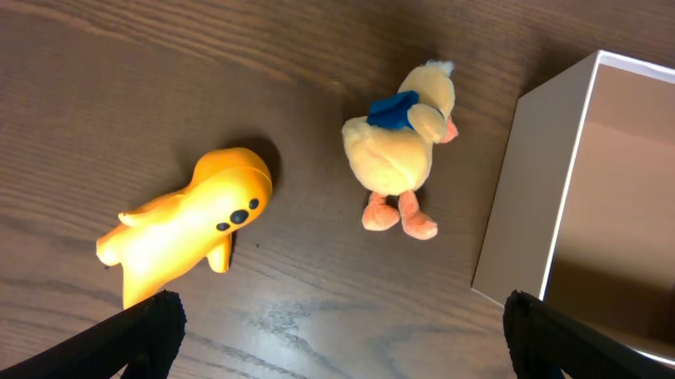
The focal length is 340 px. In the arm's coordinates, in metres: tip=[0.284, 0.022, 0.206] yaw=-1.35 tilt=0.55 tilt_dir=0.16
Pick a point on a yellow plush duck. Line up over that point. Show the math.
Yellow plush duck: pixel (390, 138)
Going straight down, the gripper lands at: (329, 248)
Gap right in the image ≈ 0.044 m
Gap up in the image ≈ 0.087 m
Image right, in the arm's axes = (cos(yaw), sin(yaw)) = (cos(-1.35), sin(-1.35)) = (0.219, -0.976)
Image up, in the arm's axes = (-sin(yaw), cos(yaw)) = (0.976, 0.219)
Move = gap right × image right + gap up × image up = 0.044 × (0.219, -0.976) + 0.087 × (0.976, 0.219) = (0.095, -0.024) m
New position = tip + move = (0.284, 0.022) + (0.095, -0.024) = (0.379, -0.002) m
Distance to move = √(0.095² + (-0.024)²) = 0.098 m
Lined up before moving (within 0.02 m)? 0.098 ≥ 0.02, so no
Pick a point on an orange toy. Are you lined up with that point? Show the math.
Orange toy: pixel (176, 231)
Going straight down, the gripper lands at: (329, 248)
Gap right in the image ≈ -0.112 m
Gap up in the image ≈ 0.017 m
Image right, in the arm's axes = (cos(yaw), sin(yaw)) = (cos(-1.35), sin(-1.35)) = (0.219, -0.976)
Image up, in the arm's axes = (-sin(yaw), cos(yaw)) = (0.976, 0.219)
Move = gap right × image right + gap up × image up = -0.112 × (0.219, -0.976) + 0.017 × (0.976, 0.219) = (-0.008, 0.113) m
New position = tip + move = (0.284, 0.022) + (-0.008, 0.113) = (0.276, 0.135) m
Distance to move = √((-0.008)² + 0.113²) = 0.113 m
Lined up (within 0.02 m)? 0.113 ≥ 0.02, so no
